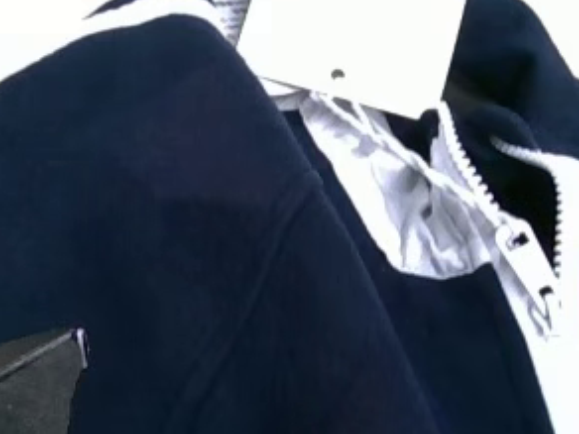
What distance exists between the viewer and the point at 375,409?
0.546 ft

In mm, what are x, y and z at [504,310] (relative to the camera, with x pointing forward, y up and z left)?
(215, -26, -60)

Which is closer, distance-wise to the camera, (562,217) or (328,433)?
(328,433)

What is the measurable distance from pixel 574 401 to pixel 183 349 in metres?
0.104

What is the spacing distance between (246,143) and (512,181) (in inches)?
3.51

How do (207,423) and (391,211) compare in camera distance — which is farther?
(391,211)

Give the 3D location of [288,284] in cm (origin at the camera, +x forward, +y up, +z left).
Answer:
(18.2, -1.6, 0.0)

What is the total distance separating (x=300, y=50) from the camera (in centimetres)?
24.5

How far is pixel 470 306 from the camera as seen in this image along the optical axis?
0.733 ft

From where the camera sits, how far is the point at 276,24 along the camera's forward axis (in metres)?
0.248

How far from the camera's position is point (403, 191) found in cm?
24.1

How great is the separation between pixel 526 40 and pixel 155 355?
0.589 feet

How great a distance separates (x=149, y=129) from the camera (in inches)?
7.64

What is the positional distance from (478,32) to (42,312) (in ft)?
0.608

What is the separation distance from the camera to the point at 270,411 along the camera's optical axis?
0.171 metres

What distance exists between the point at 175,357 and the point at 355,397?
0.138 ft

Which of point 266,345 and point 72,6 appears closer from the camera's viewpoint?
point 266,345

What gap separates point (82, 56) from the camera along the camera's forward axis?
0.648ft

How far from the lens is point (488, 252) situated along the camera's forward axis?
0.717ft

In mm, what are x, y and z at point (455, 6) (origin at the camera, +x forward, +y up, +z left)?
(261, 68, -54)
